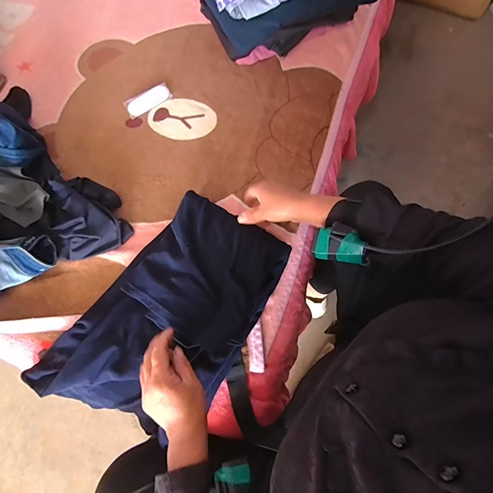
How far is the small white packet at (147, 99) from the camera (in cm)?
66.9
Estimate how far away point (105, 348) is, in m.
0.442
